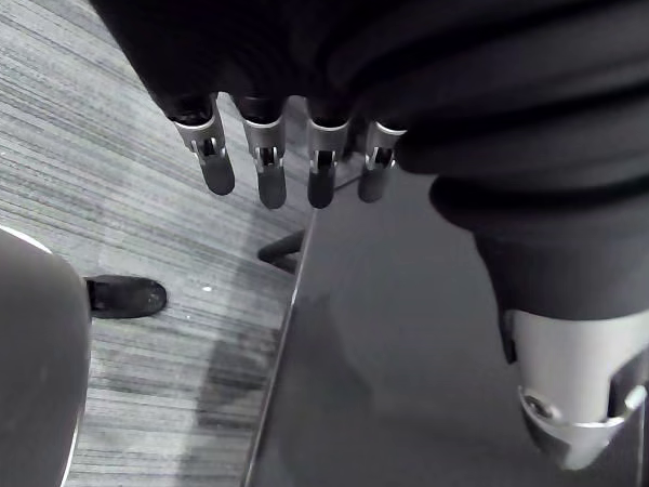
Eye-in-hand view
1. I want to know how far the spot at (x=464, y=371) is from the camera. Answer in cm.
In this image, the depth of the spot at (x=464, y=371) is roughly 22.2 cm.
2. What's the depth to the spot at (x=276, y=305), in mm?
Measured from the camera, the spot at (x=276, y=305) is 701 mm away.
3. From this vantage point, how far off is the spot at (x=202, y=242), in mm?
The camera is separated from the spot at (x=202, y=242) by 633 mm.
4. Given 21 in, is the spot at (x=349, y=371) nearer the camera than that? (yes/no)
Yes
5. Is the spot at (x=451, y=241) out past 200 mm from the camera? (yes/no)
Yes
